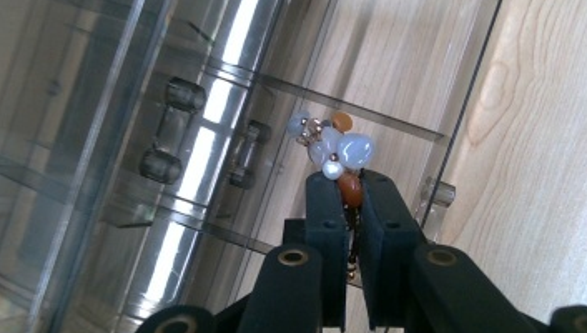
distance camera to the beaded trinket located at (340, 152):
0.110 m
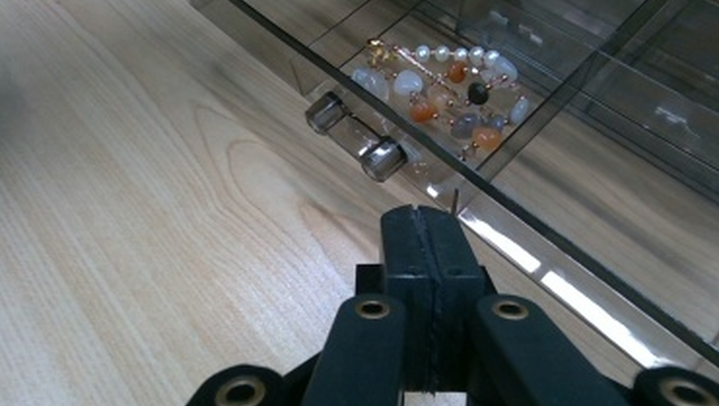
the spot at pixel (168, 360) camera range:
0.128 m
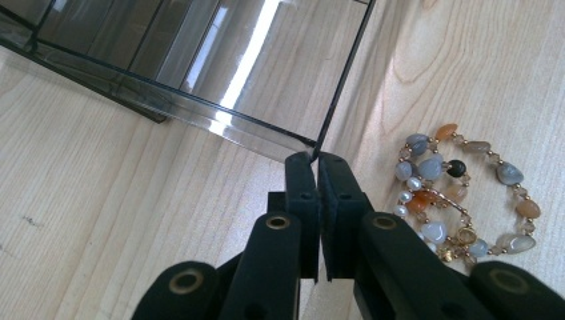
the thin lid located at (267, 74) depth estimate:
0.156 m
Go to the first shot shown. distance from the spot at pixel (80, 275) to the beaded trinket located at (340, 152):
0.088 m
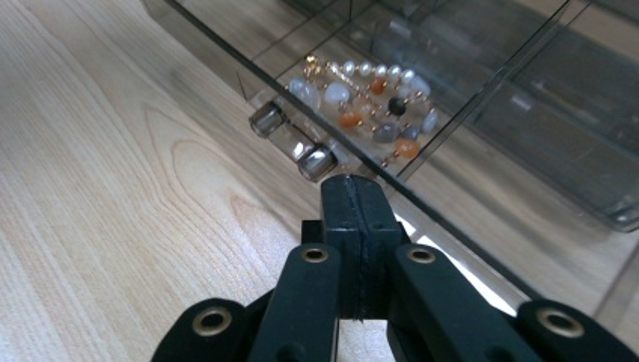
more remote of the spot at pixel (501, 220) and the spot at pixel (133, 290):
the spot at pixel (501, 220)
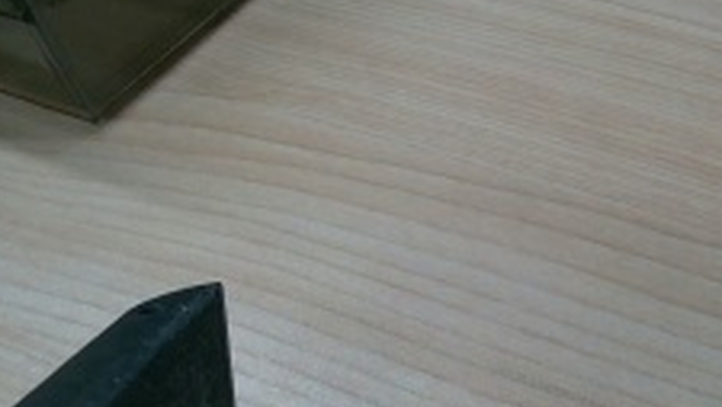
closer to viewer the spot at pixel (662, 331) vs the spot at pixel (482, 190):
the spot at pixel (662, 331)
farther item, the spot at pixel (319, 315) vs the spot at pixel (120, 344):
the spot at pixel (319, 315)
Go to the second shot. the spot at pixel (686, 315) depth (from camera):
0.132 m
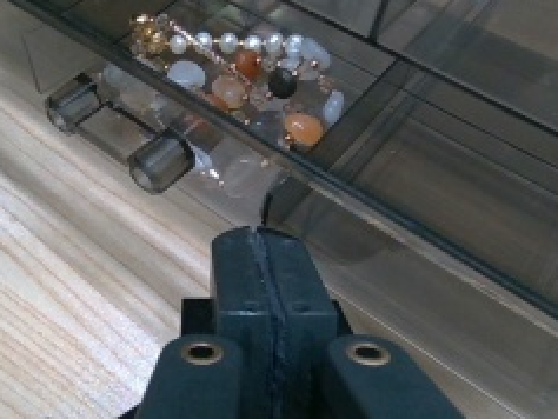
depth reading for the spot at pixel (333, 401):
0.066 m
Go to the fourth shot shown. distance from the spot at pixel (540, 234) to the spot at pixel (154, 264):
0.164 m
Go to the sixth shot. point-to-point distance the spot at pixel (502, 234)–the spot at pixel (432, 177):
0.029 m
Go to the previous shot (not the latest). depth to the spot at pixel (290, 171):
0.189 m
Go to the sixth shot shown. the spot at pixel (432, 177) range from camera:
0.186 m
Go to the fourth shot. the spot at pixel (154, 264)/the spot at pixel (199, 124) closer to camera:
the spot at pixel (154, 264)
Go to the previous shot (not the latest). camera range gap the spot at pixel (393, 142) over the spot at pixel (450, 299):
0.038 m
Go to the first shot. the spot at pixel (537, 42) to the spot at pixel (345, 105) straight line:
0.102 m
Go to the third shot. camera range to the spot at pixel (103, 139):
0.167 m
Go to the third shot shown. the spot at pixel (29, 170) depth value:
0.172 m
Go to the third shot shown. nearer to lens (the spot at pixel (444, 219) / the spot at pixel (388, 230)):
the spot at pixel (388, 230)
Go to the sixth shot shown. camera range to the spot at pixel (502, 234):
0.174 m
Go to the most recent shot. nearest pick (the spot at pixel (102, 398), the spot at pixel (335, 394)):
the spot at pixel (335, 394)
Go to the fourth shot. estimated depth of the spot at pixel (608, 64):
0.207 m
